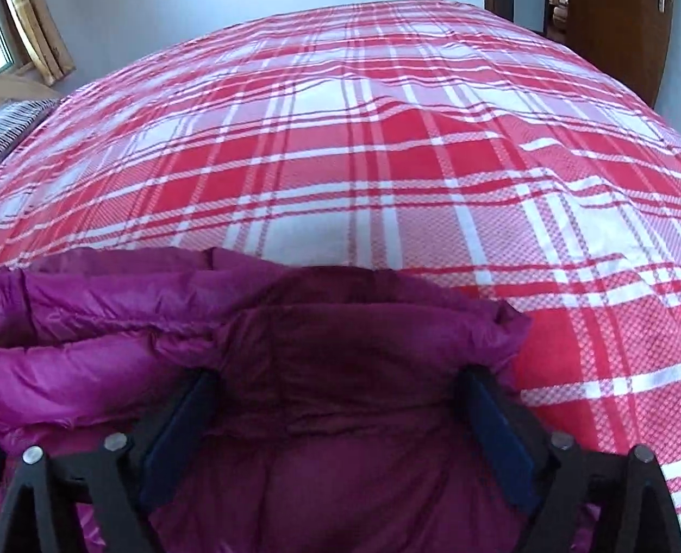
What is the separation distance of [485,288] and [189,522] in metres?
0.15

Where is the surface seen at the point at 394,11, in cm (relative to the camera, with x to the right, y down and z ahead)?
(13.7, -65.5, 62.0)

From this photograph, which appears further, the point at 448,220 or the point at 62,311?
the point at 448,220

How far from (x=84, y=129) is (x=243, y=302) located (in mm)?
582

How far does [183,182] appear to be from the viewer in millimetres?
225

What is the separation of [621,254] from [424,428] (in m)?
0.14

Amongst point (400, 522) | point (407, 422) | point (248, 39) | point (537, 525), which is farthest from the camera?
point (248, 39)

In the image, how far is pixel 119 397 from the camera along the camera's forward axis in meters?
0.11

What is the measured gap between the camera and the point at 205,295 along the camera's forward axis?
0.382 ft

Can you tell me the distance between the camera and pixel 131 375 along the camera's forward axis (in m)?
0.11

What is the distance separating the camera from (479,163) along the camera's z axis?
0.19 metres

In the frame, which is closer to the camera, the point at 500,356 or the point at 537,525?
the point at 537,525

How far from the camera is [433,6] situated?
2.136ft

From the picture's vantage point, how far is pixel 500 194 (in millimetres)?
170

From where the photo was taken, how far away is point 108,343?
10.9 cm

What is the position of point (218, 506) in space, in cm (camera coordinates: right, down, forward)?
(-4.1, 7.7, 8.7)

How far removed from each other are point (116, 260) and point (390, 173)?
0.16 meters

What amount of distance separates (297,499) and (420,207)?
5.93 inches

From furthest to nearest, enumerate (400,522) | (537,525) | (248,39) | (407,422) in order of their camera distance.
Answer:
(248,39) > (407,422) > (400,522) > (537,525)

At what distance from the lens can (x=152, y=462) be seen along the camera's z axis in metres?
0.06

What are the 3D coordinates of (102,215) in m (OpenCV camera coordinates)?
(-0.196, -0.051, 0.221)

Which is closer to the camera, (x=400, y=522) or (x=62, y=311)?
(x=400, y=522)

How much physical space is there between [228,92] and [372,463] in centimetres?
38.6
